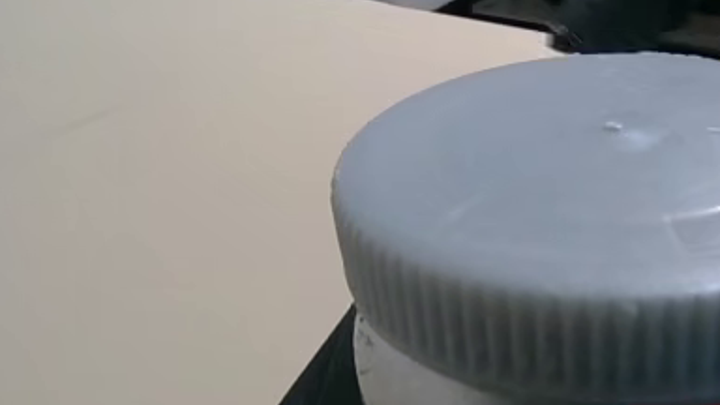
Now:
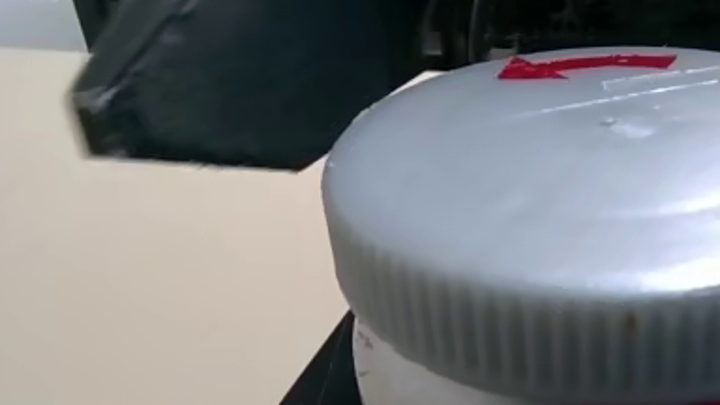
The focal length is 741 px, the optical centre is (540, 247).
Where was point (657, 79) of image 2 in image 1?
moved
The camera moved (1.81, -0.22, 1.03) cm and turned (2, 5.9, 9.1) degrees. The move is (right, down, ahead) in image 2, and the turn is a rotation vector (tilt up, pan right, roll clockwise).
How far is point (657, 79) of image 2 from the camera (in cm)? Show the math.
Same point in image 1: it moved, so can't triangulate
Depth: about 9.1 cm
